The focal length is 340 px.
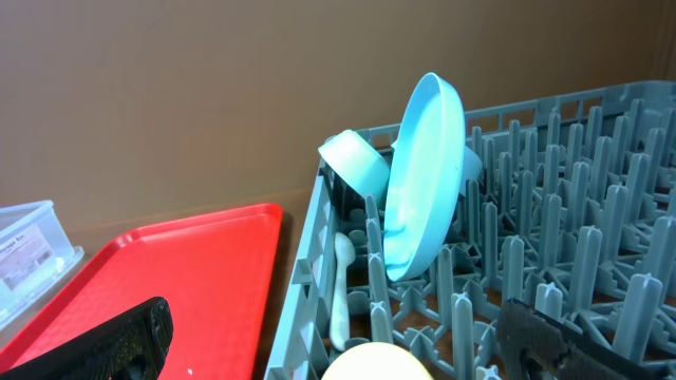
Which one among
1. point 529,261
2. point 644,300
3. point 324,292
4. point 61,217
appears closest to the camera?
point 644,300

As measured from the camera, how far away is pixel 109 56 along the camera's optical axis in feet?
1.79

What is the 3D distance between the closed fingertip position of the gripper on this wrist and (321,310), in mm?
187

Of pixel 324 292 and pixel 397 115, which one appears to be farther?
pixel 397 115

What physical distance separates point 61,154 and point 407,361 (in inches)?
27.93

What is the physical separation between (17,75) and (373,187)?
618 mm

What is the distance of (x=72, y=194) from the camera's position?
0.66 m

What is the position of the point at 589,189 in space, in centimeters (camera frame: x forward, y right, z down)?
(40.6, 30.6, 0.1)

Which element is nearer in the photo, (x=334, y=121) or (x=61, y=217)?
(x=334, y=121)

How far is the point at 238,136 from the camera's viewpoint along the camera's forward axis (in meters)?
0.60

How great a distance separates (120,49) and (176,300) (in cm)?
40.8

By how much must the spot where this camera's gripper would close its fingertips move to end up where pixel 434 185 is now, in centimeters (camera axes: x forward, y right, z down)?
(13.6, 6.8, -3.7)

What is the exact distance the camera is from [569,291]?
284 millimetres

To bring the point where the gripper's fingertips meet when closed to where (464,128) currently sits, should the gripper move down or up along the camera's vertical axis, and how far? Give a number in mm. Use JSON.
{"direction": "up", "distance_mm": 77}

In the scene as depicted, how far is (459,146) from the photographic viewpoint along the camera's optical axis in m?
0.23

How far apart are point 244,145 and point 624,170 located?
22.34 inches

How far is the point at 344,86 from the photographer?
562 mm

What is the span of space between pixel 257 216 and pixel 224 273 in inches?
5.53

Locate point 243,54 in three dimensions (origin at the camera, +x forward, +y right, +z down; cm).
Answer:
(54.2, -14.5, -21.4)

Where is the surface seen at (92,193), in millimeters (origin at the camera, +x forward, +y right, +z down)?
(656, -468, 9)

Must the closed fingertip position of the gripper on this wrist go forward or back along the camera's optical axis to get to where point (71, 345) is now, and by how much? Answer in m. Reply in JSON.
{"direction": "back", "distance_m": 0.030}

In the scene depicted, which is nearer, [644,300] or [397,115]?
[644,300]

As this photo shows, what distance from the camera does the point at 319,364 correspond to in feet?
0.77

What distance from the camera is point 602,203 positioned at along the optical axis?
402 millimetres

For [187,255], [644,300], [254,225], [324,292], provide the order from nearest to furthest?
[644,300] < [324,292] < [187,255] < [254,225]

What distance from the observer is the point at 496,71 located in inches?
21.63

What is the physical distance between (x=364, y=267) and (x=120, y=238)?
16.84 inches
